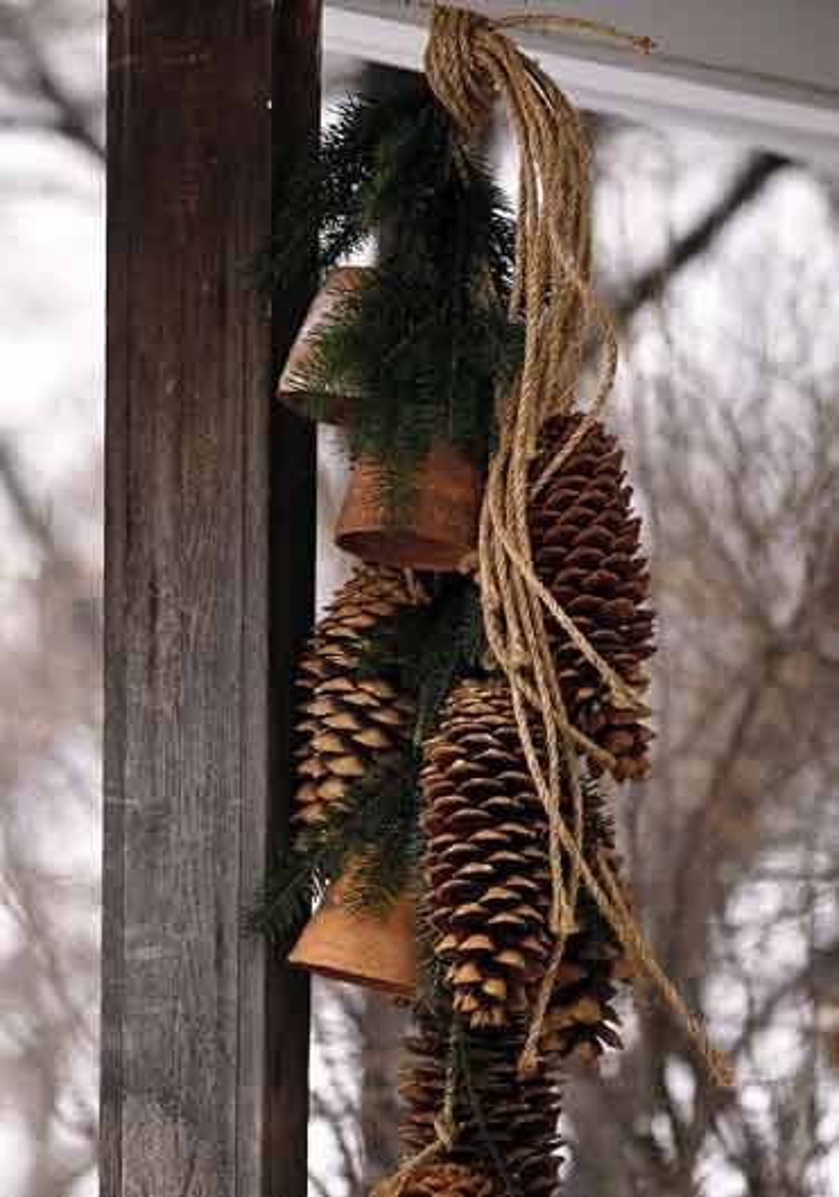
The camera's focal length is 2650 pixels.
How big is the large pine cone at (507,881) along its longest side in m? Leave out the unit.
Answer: 0.20
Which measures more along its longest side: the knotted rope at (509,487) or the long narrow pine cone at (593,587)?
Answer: knotted rope
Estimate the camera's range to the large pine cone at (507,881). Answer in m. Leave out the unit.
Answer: 1.38
